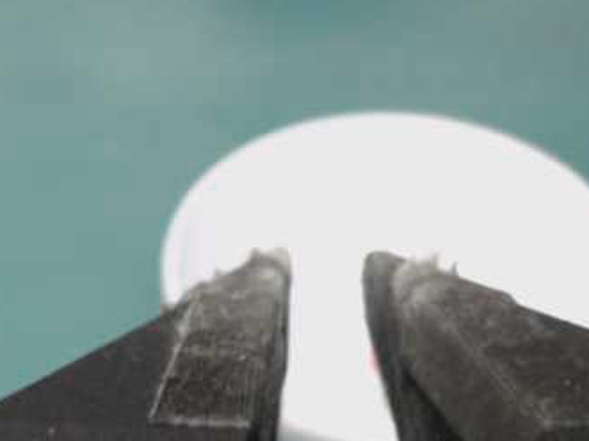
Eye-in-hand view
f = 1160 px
Q: From the camera, how far is the bowl @ (406, 187), in mm? Reply in plain English.
A: Approximately 451 millimeters.
Q: From the camera, how far is the point at (244, 9), in mm? Reply in plain English.
A: Approximately 604 millimeters.
Q: From the camera, how far is the point at (125, 304), in mm? Reply in plain English.
A: Approximately 447 millimeters.
Q: From the camera, how far is the point at (296, 20), in mm? Reply in plain English.
A: Approximately 598 millimeters.
Q: From the camera, how far is the point at (31, 43), in mm? Reply in plain English.
A: Approximately 577 millimeters.
Q: From the camera, how far is the point at (63, 223), in mm? Reply in plain English.
A: Approximately 480 millimeters.
Q: Figure out whether the point at (161, 187) or the point at (338, 372) is nearer the camera. Reply in plain English.
A: That's the point at (338, 372).
